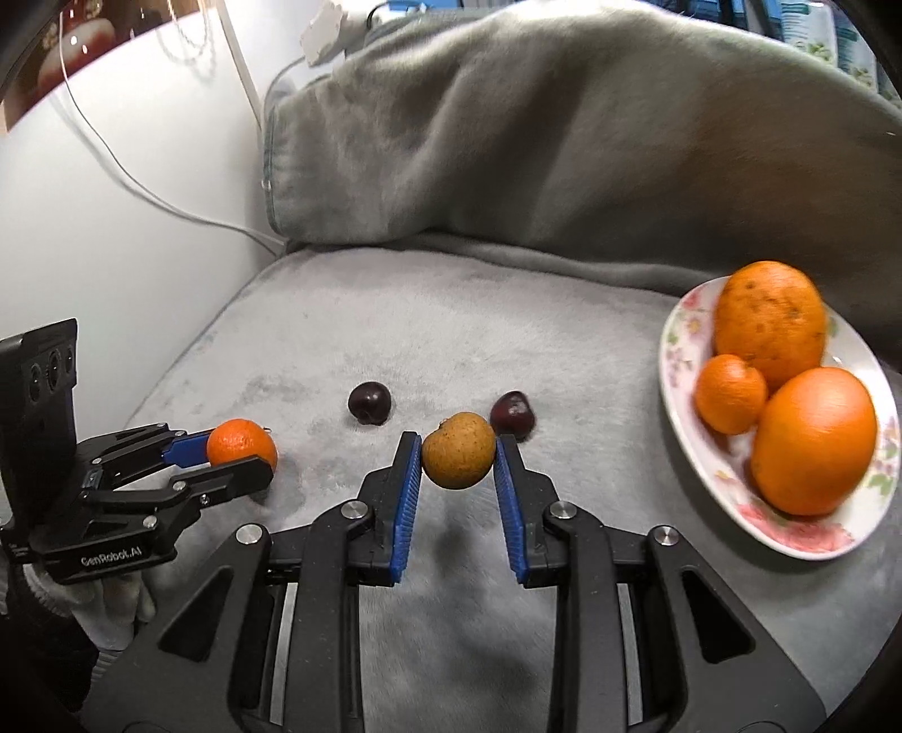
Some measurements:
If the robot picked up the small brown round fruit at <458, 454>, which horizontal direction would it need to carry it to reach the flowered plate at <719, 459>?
Right

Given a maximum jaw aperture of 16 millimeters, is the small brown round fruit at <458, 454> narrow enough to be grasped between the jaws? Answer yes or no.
No

